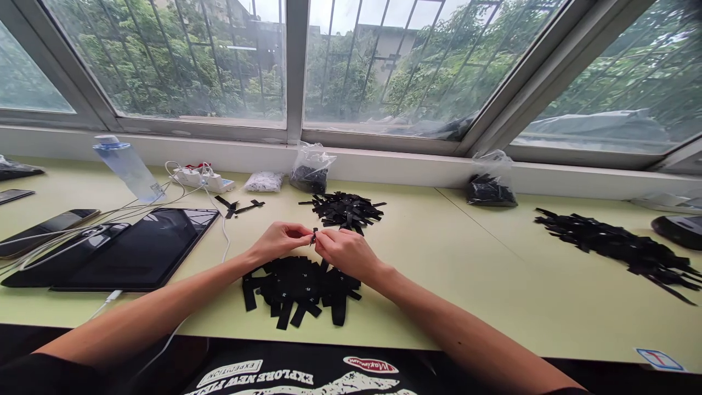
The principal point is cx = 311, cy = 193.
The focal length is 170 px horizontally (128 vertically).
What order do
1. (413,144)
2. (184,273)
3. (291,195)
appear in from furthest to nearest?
(413,144) > (291,195) > (184,273)

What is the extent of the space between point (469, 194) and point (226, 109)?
5.121 metres

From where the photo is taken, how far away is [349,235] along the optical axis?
11.89 inches

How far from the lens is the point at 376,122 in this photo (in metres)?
0.860

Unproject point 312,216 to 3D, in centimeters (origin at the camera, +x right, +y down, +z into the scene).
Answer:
(0.2, 8.3, 47.3)

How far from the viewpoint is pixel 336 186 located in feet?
2.316

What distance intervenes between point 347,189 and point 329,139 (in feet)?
0.963

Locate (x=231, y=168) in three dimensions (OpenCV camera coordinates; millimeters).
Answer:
(-348, -147, 741)

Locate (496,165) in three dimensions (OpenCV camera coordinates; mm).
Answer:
(615, -127, 571)

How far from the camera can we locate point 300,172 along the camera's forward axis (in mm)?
513

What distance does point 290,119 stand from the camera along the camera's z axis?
1.943 feet

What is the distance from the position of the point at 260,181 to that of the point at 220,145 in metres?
0.346

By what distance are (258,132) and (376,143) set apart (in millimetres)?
487

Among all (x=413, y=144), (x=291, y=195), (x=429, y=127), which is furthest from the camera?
(x=413, y=144)

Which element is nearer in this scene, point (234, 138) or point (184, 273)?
point (184, 273)

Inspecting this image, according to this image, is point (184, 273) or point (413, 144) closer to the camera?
point (184, 273)

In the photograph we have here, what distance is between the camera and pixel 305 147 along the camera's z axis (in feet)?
1.573

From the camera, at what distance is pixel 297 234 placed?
1.144ft

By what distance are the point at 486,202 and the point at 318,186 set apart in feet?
1.873

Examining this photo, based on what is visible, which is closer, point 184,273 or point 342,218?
point 184,273

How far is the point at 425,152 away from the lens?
74.3 cm

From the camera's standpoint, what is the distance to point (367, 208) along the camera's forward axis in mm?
510

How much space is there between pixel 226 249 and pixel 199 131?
58.6 centimetres
